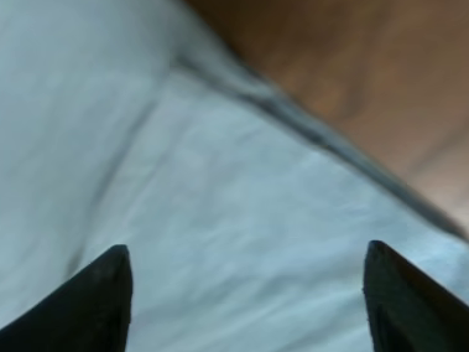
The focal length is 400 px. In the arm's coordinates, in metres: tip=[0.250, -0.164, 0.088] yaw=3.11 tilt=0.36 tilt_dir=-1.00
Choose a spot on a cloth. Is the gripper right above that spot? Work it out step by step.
Cloth: at (93, 136)
Going straight down, the gripper lands at: (289, 174)
Gap right in the picture ≈ -0.103 m
Gap up in the picture ≈ 0.014 m
Picture right, in the arm's axes = (cos(yaw), sin(yaw)) = (cos(3.11), sin(3.11)) = (-1.000, 0.032)
Picture up, in the arm's axes = (-sin(yaw), cos(yaw)) = (-0.032, -1.000)
Move = gap right × picture right + gap up × picture up = -0.103 × (-1.000, 0.032) + 0.014 × (-0.032, -1.000) = (0.103, -0.017) m
Target = tip + move = (0.250, -0.164) + (0.103, -0.017) = (0.353, -0.181) m
Distance to move = √(0.103² + (-0.017)²) = 0.104 m
Lined up (within 0.02 m)? 0.104 ≥ 0.02, so no
